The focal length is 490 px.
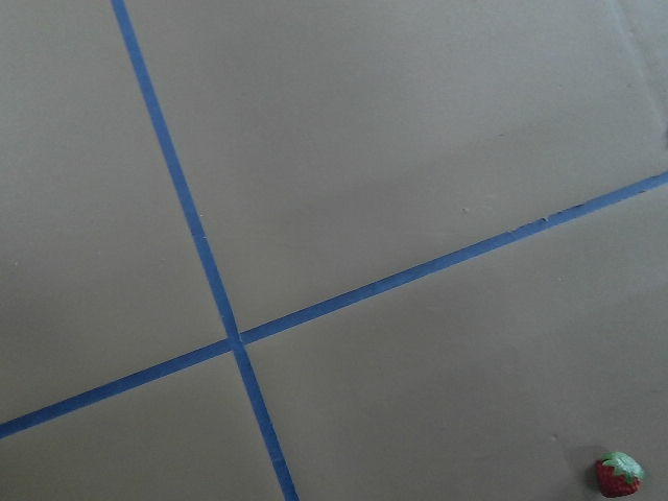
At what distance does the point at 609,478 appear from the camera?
1.184ft

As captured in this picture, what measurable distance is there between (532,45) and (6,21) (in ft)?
1.427

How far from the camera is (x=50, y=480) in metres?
0.352

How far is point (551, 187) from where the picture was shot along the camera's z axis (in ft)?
1.324

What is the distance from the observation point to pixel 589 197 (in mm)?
405

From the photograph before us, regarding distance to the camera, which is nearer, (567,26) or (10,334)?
(10,334)

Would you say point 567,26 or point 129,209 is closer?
point 129,209

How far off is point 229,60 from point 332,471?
335 millimetres

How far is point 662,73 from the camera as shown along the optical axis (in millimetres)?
422

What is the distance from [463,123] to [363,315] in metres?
0.180

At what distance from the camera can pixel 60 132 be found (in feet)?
1.248

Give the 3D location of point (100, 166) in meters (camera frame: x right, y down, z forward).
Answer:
(-0.183, -0.068, 0.380)

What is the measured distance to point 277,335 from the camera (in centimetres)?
37.5

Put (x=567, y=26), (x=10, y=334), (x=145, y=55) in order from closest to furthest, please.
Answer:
(x=10, y=334), (x=145, y=55), (x=567, y=26)

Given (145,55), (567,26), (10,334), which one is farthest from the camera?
(567,26)

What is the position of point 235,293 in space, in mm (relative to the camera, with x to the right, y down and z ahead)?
(-77, 31, 377)

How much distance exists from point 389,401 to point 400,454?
41 millimetres

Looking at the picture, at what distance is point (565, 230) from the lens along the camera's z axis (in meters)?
0.400

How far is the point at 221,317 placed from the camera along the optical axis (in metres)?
0.374

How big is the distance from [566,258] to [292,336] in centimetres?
23.1

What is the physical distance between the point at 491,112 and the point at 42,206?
36.7cm

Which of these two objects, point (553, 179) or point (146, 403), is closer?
point (146, 403)

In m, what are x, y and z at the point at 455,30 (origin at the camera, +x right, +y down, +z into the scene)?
(0.103, -0.190, 0.413)
